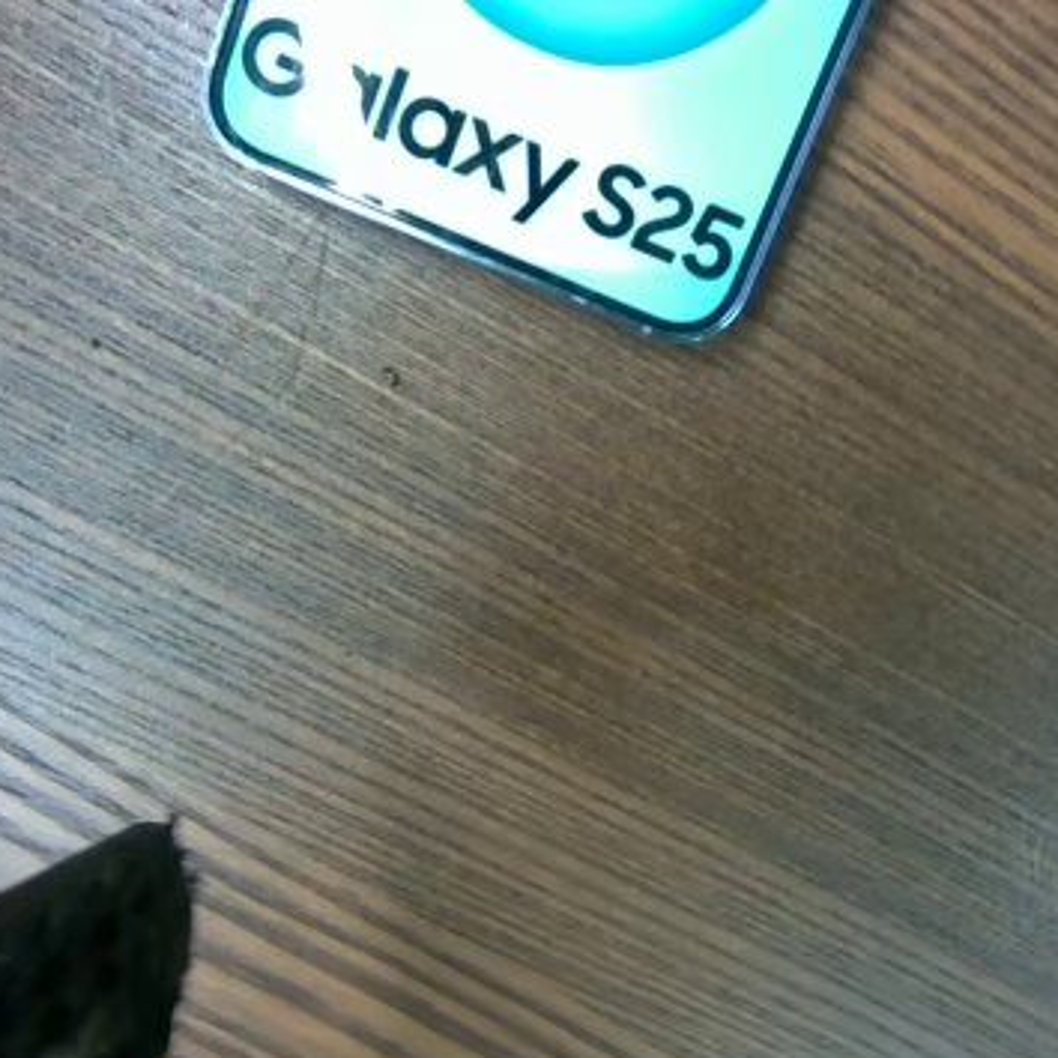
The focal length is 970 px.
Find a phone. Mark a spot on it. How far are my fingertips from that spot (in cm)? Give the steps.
Where the fingertips would meet: pixel (642, 884), depth ≈ 9.5 cm
Phone: pixel (575, 135), depth ≈ 11.7 cm
Ahead = object depth - fingertip depth = 11.7 - 9.5 = 2.2 cm
Right of the fingertips ≈ -0.8 cm
Down from the fingertips ≈ -8.3 cm
Distance = √(ahead² + right² + down²) = √(2.2² + (-0.8)² + (-8.3)²) = 8.6 cm
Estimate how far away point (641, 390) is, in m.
0.131
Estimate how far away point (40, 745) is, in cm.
13.6
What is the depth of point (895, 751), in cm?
14.1
